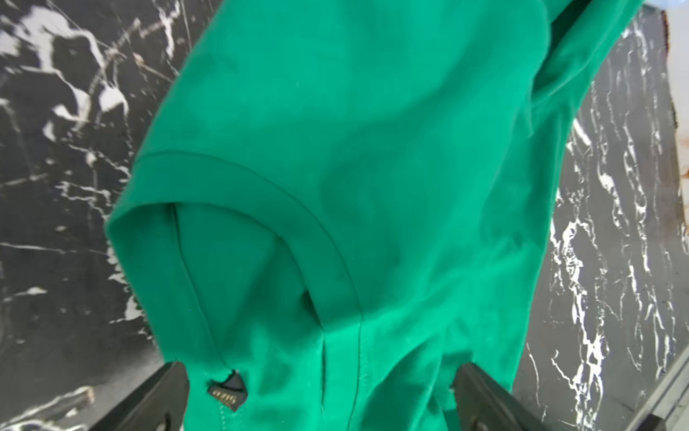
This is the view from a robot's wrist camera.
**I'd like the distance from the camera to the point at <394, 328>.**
140 millimetres

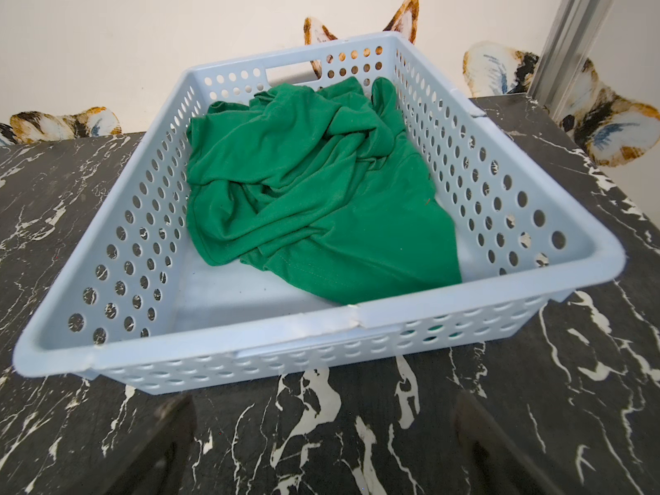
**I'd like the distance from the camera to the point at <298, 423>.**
158 millimetres

